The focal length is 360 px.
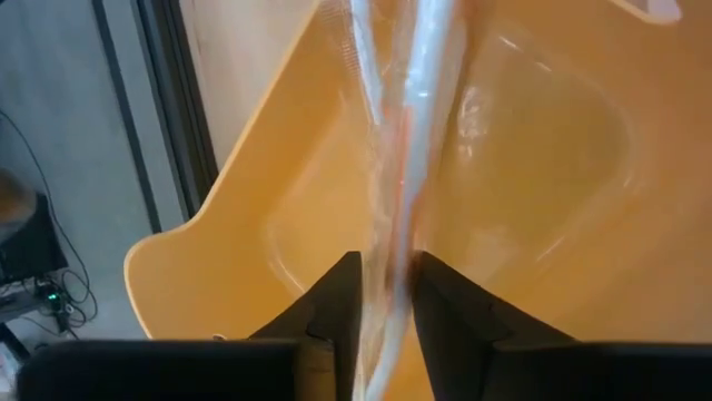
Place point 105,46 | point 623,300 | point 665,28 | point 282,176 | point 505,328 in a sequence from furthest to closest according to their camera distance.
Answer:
point 105,46 > point 282,176 > point 623,300 > point 665,28 > point 505,328

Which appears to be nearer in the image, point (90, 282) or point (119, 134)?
point (119, 134)

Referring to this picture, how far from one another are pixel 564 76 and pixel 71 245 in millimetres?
2609

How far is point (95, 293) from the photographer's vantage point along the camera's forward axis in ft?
6.693

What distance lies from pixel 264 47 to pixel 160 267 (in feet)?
0.418

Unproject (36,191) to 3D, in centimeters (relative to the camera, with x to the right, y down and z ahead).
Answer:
(-192.4, -7.6, 212.7)

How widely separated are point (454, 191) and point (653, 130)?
2.96 inches

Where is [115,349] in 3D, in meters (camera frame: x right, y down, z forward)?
(-0.023, 0.014, 0.033)

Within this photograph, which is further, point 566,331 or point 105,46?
point 105,46

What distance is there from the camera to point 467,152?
158mm

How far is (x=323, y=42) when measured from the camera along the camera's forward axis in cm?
13.7

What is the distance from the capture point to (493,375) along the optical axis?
5.7cm

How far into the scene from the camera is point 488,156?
0.155 m

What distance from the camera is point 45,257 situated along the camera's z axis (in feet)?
6.781

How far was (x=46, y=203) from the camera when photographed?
2.090 metres

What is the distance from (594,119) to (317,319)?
0.432ft

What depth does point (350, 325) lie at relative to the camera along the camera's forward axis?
0.220 ft
